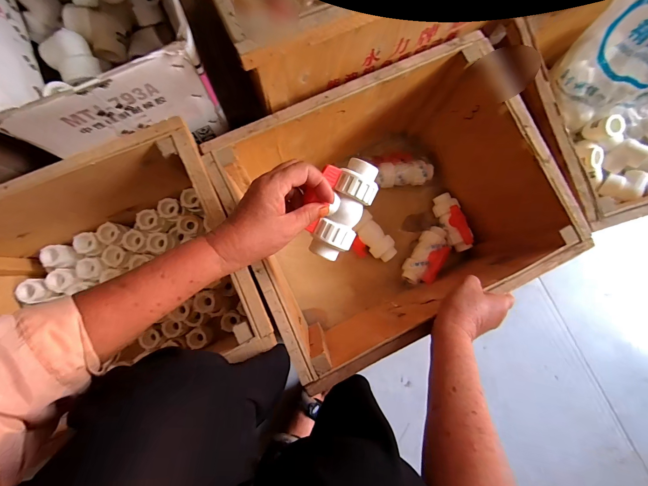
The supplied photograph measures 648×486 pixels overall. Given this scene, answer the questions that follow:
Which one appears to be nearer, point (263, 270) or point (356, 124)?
point (263, 270)

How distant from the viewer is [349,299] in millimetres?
622

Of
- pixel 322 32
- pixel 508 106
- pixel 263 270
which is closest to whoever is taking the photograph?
pixel 322 32

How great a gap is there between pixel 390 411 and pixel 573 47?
0.765 m

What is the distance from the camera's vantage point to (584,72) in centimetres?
51.0

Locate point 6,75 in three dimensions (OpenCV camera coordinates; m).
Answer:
(-0.350, -0.185, 0.328)

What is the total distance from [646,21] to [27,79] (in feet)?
2.717

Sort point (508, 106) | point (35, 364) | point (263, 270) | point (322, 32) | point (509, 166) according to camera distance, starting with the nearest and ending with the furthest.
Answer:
point (35, 364) → point (322, 32) → point (263, 270) → point (508, 106) → point (509, 166)

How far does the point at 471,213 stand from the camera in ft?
2.068

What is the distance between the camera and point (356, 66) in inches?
16.10

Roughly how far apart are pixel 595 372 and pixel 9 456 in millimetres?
904

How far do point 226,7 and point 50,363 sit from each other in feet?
1.112

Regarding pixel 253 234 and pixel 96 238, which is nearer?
pixel 253 234

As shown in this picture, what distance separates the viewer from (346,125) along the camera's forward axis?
0.490 m

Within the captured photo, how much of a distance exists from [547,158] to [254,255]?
0.426 meters

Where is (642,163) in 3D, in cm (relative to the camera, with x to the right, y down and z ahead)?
(59.4, -14.9, 55.7)

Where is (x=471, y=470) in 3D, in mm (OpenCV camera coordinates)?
(112, 173, 226)

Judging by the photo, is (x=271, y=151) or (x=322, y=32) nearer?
(x=322, y=32)

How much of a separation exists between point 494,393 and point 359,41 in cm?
78.2

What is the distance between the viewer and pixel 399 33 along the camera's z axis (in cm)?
38.4

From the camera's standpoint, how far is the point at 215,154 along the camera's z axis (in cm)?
38.5

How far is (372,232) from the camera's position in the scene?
60.6 cm

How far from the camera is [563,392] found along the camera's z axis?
2.139ft
